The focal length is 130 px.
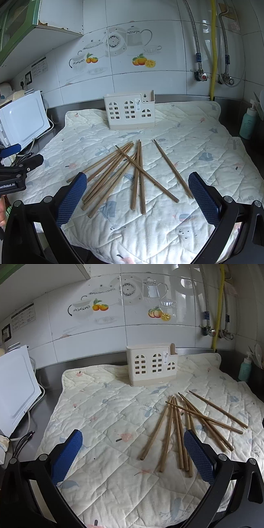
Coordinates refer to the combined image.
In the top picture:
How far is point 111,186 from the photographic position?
25.8 cm

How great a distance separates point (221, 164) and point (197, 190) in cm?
25.5

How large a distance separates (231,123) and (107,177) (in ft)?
1.985

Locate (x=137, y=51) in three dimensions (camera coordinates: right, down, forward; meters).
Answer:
(0.018, -0.350, 0.462)

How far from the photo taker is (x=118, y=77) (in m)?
0.534

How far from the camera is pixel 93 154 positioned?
0.372 metres

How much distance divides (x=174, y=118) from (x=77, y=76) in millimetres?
519

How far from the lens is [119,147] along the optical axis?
1.292 feet

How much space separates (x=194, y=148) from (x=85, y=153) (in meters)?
0.344

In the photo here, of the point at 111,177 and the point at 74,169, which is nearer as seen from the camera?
the point at 111,177

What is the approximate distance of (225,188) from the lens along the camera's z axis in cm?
19.4

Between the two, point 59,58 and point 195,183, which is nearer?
point 195,183

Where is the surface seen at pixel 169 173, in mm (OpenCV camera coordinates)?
(88, 96, 274)

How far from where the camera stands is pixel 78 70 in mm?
542

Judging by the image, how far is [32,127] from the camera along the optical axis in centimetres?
51.5

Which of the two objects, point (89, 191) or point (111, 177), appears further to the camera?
point (111, 177)

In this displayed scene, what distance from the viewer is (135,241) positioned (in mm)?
143
